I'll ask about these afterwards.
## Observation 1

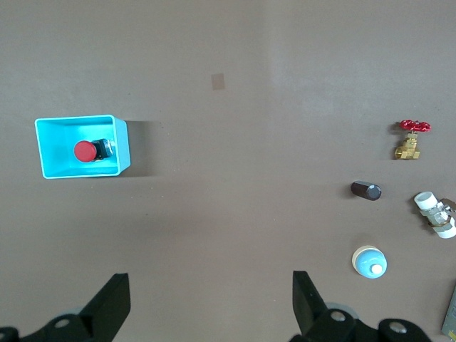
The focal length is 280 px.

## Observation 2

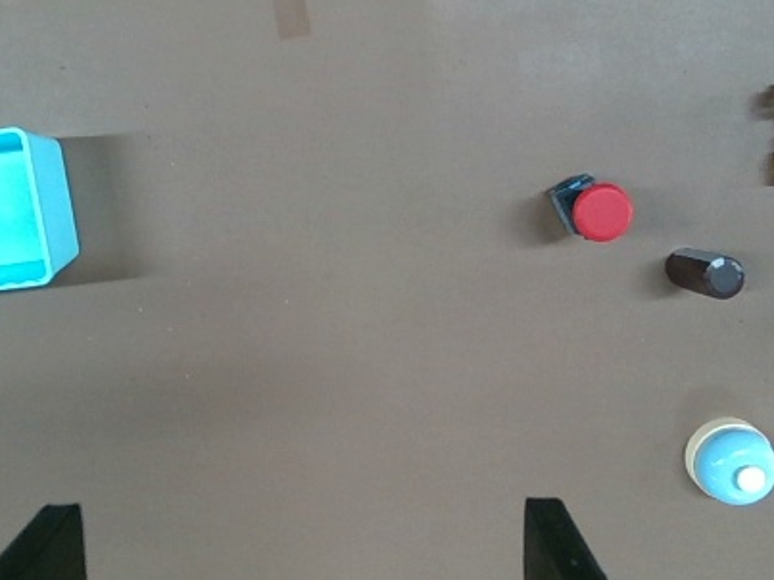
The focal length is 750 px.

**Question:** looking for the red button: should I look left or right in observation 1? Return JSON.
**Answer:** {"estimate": "left"}

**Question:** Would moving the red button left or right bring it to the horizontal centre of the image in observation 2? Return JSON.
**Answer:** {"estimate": "left"}

